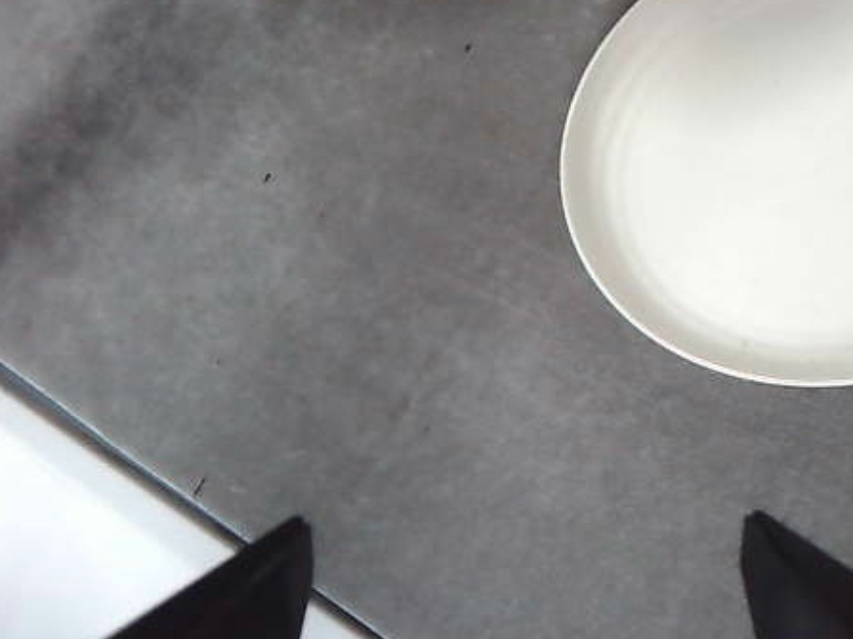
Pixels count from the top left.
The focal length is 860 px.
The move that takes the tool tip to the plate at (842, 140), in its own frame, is 13 cm to the right, 2 cm up and 25 cm forward.
